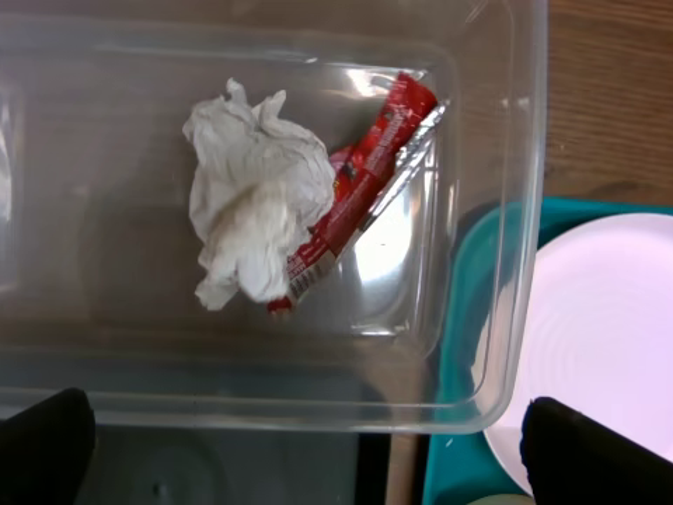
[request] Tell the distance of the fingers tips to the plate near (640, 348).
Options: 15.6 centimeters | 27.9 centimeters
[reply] 27.9 centimeters
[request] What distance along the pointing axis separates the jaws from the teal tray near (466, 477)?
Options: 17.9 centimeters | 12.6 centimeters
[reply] 12.6 centimeters
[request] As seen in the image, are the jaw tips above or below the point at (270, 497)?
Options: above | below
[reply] above
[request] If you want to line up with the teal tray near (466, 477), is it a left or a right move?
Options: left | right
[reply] right
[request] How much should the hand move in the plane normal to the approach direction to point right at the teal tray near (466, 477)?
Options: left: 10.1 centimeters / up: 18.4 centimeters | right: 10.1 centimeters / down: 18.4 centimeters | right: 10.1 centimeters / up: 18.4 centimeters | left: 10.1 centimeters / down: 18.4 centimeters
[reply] right: 10.1 centimeters / down: 18.4 centimeters
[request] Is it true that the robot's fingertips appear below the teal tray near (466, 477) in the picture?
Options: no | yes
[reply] no
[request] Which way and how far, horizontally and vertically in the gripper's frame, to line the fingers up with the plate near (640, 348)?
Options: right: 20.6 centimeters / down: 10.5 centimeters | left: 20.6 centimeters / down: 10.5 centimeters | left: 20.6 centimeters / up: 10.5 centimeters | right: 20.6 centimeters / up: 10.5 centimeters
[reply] right: 20.6 centimeters / down: 10.5 centimeters
